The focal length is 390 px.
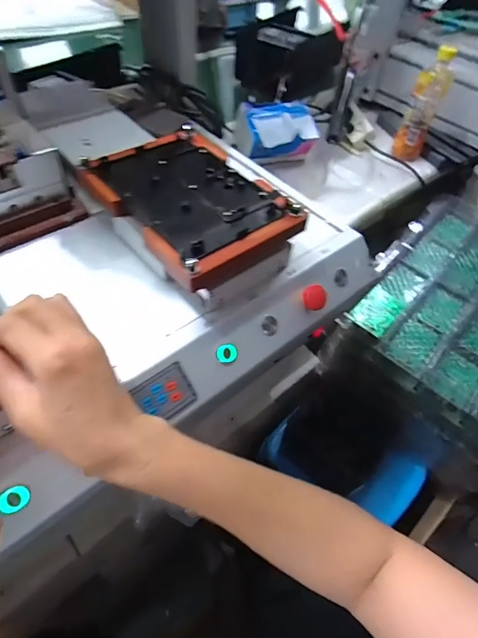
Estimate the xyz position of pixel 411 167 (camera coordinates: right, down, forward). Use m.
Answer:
(0.376, -0.331, 0.844)

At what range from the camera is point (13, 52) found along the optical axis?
1.25 metres

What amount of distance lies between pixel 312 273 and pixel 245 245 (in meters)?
0.12

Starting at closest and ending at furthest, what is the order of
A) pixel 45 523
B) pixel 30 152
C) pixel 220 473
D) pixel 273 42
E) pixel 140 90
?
pixel 220 473, pixel 45 523, pixel 30 152, pixel 140 90, pixel 273 42

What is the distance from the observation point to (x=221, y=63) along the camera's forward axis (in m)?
1.16

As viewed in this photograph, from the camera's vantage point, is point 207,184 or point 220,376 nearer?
point 220,376

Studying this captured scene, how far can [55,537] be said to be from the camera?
0.56m

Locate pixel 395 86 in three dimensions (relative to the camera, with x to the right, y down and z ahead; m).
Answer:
(0.380, -0.565, 0.942)

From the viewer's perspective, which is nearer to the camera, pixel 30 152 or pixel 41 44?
pixel 30 152

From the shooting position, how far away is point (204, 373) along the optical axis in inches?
14.85

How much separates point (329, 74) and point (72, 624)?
1299 millimetres

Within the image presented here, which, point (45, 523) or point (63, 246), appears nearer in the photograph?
point (45, 523)

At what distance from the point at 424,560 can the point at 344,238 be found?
340 millimetres

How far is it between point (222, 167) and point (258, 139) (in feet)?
1.22

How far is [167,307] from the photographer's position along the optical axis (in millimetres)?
399

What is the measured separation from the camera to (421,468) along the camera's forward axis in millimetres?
737

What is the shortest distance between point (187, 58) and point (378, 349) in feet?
1.79

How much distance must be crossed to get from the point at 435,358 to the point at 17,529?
60.7 cm

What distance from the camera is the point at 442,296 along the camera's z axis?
2.384 ft

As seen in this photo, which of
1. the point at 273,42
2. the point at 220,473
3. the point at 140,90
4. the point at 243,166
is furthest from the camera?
the point at 273,42

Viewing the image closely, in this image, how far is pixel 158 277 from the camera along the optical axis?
16.61 inches

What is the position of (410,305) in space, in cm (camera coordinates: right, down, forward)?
(31.0, -2.4, 69.9)

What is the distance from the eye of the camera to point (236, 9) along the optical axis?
1.65m
